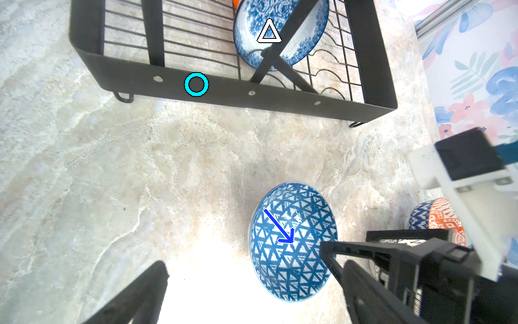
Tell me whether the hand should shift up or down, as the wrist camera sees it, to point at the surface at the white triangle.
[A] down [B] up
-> [B] up
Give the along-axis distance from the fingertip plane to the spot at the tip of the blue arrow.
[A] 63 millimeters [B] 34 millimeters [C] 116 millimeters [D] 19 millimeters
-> [C] 116 millimeters
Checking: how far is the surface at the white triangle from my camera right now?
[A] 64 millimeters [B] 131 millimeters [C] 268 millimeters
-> [C] 268 millimeters
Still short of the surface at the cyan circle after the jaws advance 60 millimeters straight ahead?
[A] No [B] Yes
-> [B] Yes
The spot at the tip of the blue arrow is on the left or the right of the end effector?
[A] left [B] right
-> [B] right
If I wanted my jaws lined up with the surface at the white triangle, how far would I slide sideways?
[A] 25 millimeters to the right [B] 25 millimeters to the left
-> [A] 25 millimeters to the right
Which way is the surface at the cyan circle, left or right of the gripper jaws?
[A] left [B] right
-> [A] left
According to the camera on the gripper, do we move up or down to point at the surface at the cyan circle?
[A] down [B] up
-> [B] up
